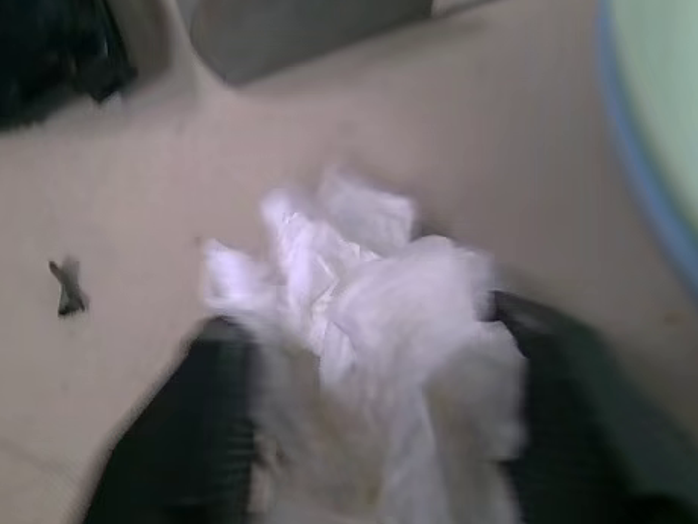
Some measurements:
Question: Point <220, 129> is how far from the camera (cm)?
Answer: 13.9

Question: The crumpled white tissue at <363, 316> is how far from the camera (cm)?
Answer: 9.3

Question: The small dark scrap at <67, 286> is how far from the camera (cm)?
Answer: 12.9

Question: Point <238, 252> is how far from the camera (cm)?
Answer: 11.8

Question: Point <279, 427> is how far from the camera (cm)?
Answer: 8.8

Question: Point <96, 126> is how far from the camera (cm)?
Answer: 14.5

